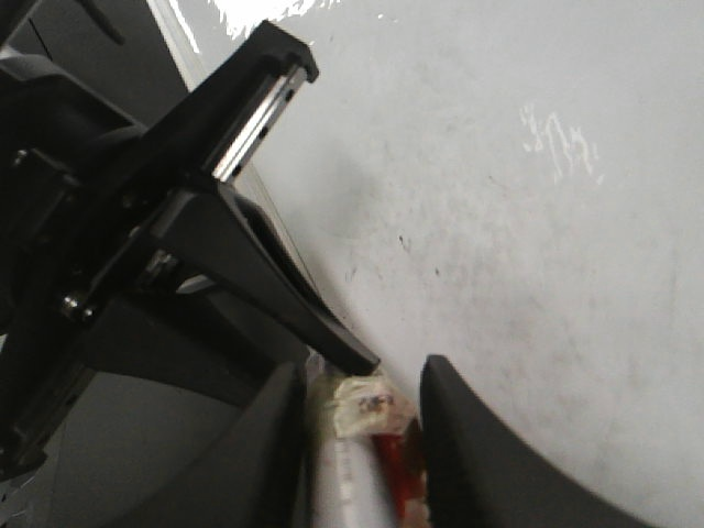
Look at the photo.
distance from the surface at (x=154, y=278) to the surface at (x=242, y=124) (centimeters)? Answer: About 5.5 centimeters.
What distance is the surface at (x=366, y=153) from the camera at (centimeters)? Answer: About 27.3 centimeters.
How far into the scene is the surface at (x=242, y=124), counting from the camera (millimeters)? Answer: About 169 millimeters.
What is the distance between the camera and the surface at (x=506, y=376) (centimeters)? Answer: About 20.3 centimeters.
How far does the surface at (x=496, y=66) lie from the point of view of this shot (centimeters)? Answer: About 22.1 centimeters.
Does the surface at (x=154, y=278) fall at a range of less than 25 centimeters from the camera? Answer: Yes.
